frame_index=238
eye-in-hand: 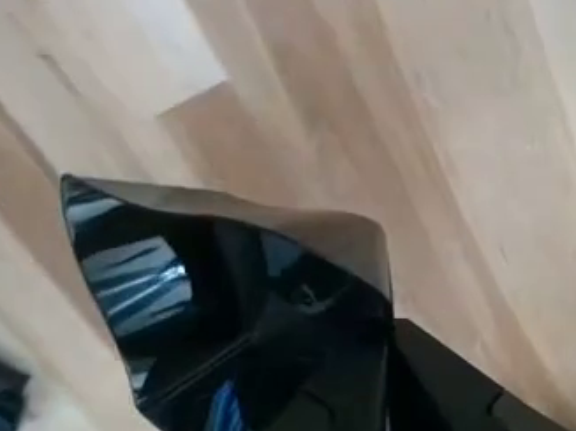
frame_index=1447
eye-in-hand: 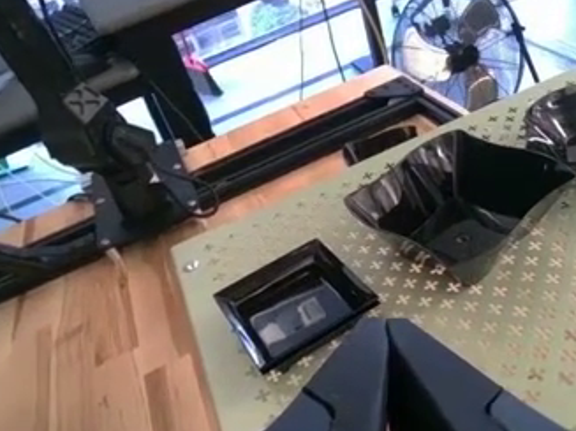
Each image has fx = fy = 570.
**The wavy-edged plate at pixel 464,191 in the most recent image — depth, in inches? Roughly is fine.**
12

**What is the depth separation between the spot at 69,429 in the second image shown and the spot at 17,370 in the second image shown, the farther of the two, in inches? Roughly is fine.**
3

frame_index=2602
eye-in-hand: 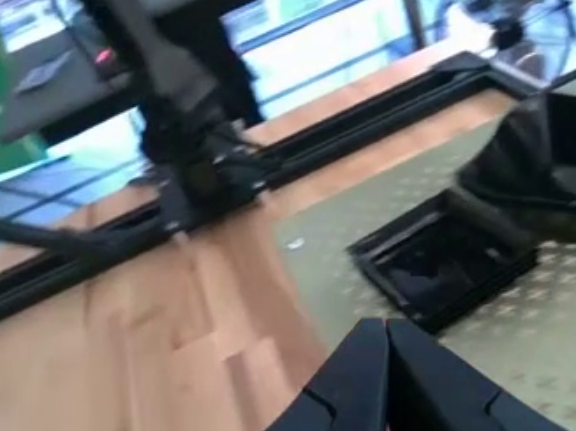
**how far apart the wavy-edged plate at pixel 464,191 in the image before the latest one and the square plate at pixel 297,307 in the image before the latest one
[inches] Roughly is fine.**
5

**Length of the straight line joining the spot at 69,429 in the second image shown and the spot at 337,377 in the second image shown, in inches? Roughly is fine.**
19

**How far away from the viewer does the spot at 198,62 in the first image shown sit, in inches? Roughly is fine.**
8

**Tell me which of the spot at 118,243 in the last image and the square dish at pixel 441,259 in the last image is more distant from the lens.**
spot at 118,243 in the last image

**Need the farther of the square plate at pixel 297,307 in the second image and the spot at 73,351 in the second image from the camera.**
spot at 73,351 in the second image

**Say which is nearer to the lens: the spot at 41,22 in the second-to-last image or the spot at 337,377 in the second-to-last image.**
spot at 337,377 in the second-to-last image

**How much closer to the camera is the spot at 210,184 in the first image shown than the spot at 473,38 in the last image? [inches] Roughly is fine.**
74

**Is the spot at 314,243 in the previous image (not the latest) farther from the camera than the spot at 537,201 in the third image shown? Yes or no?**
yes

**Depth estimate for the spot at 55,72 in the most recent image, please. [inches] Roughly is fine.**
46

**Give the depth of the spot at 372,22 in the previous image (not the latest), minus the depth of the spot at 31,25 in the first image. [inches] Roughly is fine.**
97

